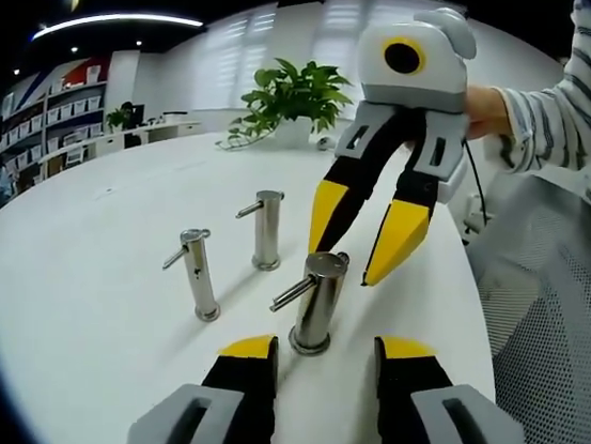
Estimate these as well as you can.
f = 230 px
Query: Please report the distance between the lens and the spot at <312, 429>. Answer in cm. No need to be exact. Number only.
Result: 8
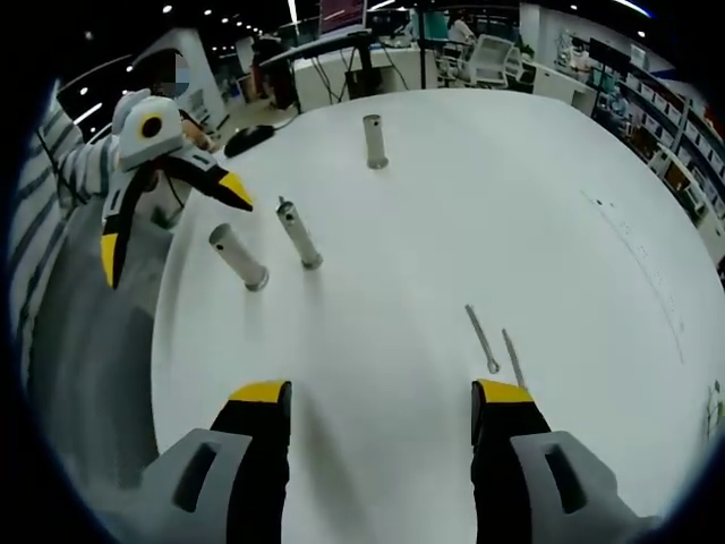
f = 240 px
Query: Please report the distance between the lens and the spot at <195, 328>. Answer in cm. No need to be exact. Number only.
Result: 18
